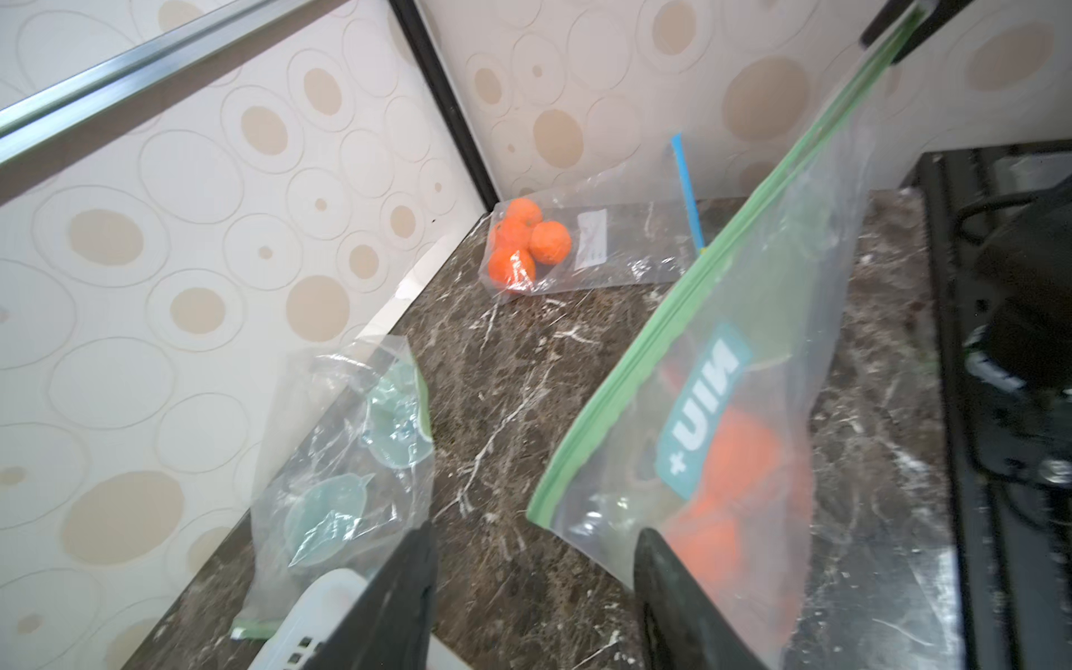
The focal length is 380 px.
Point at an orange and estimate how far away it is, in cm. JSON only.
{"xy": [553, 243], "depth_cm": 58.9}
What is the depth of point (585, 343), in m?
0.492
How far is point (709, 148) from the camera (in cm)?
59.9
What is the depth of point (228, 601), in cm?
44.7
